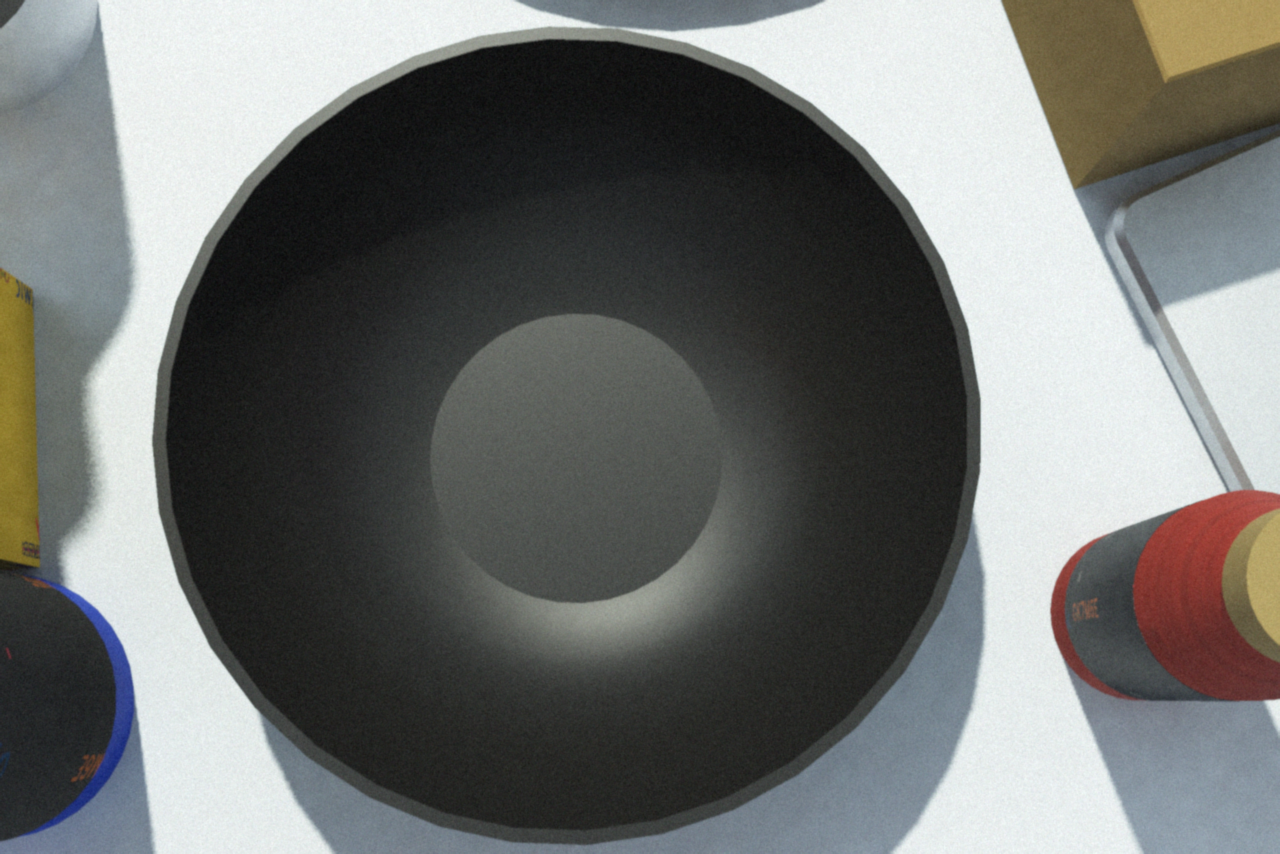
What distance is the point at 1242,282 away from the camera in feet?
1.390

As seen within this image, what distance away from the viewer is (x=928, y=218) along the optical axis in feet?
1.439

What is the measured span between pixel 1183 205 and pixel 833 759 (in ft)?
0.541

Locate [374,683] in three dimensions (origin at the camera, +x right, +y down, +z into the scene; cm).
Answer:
(-6.2, 5.9, 39.2)

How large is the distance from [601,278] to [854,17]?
0.099m

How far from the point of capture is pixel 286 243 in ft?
1.297

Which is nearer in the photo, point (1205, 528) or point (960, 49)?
point (1205, 528)

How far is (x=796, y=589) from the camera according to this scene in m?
0.406

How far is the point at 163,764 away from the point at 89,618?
4.1 cm

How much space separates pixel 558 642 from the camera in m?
0.415

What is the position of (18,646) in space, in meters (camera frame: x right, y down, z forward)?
(-0.127, 0.045, 0.347)

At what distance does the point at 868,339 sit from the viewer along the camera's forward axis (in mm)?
402

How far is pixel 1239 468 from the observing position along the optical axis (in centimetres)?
41.7

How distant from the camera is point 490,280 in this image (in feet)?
1.406

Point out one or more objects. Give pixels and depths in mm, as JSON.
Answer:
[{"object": "bowl", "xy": [567, 435], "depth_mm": 425}]

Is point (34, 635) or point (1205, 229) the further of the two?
point (1205, 229)

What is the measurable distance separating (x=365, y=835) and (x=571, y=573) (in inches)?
3.20

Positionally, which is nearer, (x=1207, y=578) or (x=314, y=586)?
(x=1207, y=578)
